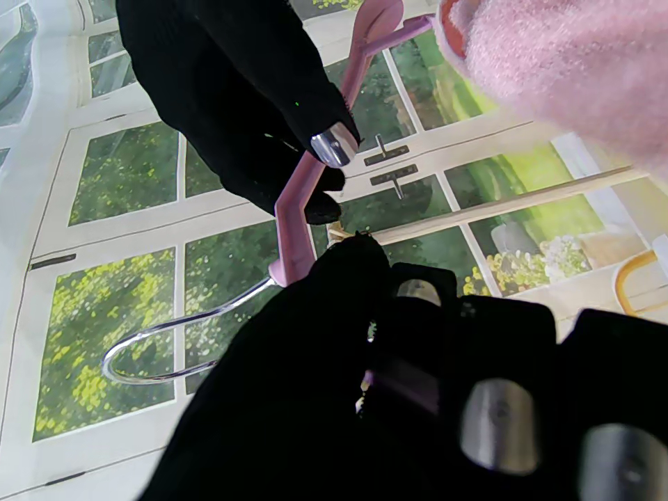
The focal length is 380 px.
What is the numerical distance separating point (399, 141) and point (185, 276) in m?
0.381

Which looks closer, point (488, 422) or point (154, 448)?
point (488, 422)

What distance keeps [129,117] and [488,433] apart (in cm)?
83.5

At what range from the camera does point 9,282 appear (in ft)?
1.882

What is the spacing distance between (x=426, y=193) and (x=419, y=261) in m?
0.114

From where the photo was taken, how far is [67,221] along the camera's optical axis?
2.046ft

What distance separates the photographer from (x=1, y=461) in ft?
1.472

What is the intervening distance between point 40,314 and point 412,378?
60.9 cm

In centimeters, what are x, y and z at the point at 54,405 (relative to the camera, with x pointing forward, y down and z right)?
(47.3, 18.4, -33.0)

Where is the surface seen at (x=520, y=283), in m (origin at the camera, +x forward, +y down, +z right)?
(0.479, 0.043, 0.244)

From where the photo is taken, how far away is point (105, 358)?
495mm

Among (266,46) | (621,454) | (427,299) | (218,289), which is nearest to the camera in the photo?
(621,454)

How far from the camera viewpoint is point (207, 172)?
639 mm

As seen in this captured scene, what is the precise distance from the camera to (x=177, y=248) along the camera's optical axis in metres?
0.568

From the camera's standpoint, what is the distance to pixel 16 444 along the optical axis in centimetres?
45.6

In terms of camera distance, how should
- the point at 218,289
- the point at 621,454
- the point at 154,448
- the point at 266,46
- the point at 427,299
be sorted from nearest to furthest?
the point at 621,454, the point at 427,299, the point at 266,46, the point at 154,448, the point at 218,289

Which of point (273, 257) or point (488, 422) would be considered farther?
point (273, 257)

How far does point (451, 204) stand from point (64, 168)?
657 mm

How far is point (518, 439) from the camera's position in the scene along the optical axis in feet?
0.225

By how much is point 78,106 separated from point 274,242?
0.540 meters

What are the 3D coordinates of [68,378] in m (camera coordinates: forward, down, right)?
(0.488, 0.156, -0.323)

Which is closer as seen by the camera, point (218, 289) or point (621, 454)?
point (621, 454)

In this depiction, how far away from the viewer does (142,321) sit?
1.688 ft
